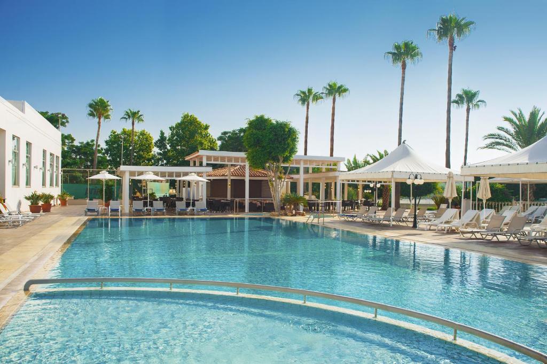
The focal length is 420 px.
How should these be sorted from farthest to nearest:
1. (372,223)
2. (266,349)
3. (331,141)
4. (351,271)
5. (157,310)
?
(331,141)
(372,223)
(351,271)
(157,310)
(266,349)

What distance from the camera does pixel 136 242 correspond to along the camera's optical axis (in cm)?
1308

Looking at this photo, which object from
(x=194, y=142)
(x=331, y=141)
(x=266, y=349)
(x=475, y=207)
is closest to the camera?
(x=266, y=349)

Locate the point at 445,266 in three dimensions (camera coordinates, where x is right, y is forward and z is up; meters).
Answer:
(3.95, 9.68, -1.95)

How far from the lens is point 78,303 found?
257 inches

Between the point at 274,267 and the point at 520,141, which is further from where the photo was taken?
the point at 520,141

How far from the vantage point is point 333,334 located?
215 inches

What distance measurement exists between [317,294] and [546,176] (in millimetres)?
15708

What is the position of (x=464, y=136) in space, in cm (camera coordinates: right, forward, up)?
(1704, 3756, 405)

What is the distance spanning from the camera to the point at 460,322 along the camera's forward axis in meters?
5.88

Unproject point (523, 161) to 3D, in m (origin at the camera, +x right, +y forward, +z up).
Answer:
(7.92, 13.33, 0.64)

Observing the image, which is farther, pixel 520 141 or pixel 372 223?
pixel 520 141

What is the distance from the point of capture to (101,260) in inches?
392

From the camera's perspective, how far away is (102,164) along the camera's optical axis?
4800 centimetres

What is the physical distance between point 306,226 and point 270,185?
304 inches

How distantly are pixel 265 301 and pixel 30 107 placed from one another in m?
23.6

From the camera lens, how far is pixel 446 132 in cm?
3125

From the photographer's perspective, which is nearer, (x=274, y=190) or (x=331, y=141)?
(x=274, y=190)

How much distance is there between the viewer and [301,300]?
6.62 metres

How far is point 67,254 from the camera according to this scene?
34.7 ft

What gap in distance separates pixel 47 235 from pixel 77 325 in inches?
353

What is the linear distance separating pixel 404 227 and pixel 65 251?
12979 millimetres

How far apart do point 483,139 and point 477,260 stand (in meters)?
21.0
